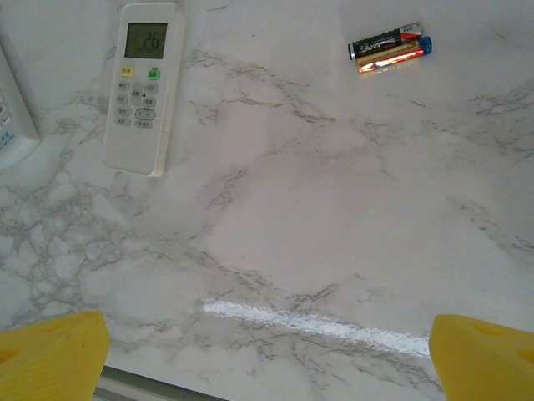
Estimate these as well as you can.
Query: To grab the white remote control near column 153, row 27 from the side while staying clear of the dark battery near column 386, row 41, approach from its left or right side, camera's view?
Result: Left
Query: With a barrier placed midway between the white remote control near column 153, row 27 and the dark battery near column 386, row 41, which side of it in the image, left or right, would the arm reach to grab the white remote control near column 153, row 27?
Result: Left
